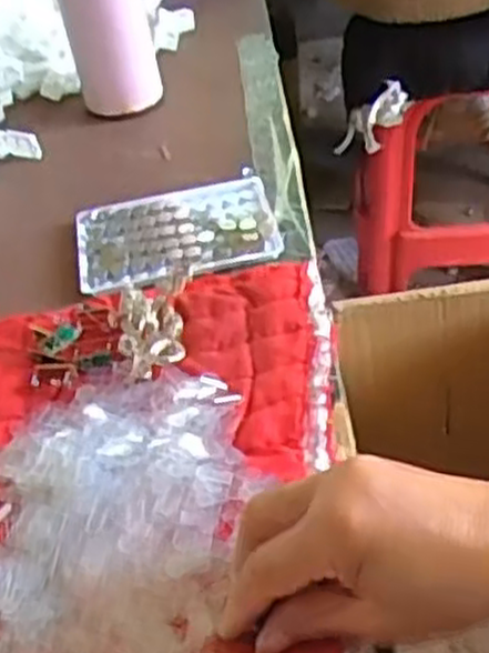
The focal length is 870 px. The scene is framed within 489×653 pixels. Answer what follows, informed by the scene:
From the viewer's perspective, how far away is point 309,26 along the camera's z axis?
2.385 m

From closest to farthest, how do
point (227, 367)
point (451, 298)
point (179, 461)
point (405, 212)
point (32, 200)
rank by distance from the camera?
point (179, 461), point (227, 367), point (32, 200), point (451, 298), point (405, 212)

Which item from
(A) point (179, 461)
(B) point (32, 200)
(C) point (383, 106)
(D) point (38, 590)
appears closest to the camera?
(D) point (38, 590)

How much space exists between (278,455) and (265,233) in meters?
0.194

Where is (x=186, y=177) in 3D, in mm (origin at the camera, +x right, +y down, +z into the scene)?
(-43, -111, 683)

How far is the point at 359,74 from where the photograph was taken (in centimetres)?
131.6

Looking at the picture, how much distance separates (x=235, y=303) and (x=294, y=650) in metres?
0.233

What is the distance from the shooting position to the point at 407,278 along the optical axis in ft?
5.313

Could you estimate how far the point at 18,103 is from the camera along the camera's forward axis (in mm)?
790

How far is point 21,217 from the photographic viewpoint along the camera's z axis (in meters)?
0.669

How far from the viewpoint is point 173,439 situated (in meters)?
0.441

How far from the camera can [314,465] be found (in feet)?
1.405

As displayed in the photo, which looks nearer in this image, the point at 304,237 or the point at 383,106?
the point at 304,237

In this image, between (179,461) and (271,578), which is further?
(179,461)

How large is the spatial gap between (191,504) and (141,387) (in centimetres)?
9.1

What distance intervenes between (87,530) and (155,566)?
0.037 metres

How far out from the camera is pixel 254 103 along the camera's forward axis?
0.728 metres

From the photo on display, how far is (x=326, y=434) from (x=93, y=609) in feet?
0.466

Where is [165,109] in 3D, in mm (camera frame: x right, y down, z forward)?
(-63, -175, 743)

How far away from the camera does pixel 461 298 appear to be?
857 mm

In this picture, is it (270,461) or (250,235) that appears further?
(250,235)

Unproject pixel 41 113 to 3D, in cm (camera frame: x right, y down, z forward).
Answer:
(-17.0, -17.7, 77.7)

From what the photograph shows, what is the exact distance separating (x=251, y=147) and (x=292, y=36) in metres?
1.859
